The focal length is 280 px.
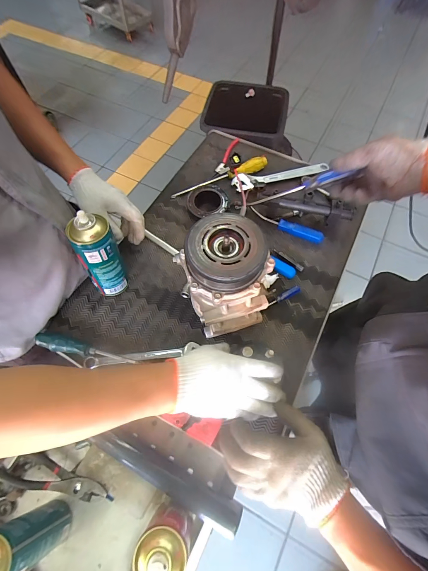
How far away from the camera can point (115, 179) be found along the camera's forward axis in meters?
1.781

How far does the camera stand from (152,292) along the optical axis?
547mm

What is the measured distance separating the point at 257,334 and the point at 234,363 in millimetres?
149

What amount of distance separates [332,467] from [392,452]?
106 millimetres

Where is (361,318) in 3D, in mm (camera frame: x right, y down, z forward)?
(232, 52, 438)

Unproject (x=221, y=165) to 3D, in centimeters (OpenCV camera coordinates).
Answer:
(1.9, -30.1, 69.6)

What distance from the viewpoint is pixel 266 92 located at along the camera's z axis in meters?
1.384

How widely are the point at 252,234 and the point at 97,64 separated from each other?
263.5 centimetres

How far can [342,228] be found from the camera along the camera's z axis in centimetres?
60.6

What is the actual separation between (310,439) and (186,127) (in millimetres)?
2160

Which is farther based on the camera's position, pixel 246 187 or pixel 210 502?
pixel 246 187

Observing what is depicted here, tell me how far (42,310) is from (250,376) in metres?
0.359

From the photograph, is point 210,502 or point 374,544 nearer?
point 374,544

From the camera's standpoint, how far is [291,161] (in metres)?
0.746

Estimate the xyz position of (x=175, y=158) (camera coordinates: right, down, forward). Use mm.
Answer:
(-251, -829, 1823)

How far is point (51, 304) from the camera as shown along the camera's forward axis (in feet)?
1.544

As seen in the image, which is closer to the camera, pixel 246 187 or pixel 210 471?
pixel 210 471

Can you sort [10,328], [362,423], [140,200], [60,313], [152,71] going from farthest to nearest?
[152,71]
[140,200]
[60,313]
[10,328]
[362,423]

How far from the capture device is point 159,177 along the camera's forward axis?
1.757 meters

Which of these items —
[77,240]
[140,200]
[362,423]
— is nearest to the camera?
[362,423]

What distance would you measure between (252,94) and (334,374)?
1469 mm

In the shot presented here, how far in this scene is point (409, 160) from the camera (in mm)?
388

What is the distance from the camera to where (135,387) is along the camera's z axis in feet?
1.044
